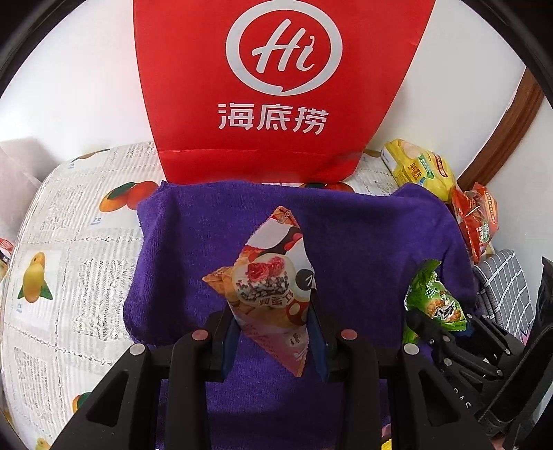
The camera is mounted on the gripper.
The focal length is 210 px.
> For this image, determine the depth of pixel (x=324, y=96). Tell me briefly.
In this image, the depth of pixel (x=324, y=96) is roughly 14.3 cm.
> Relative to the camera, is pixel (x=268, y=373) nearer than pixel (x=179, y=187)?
Yes
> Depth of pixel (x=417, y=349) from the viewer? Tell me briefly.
Relative to the camera, pixel (x=417, y=349) sits at a depth of 6.1 cm.
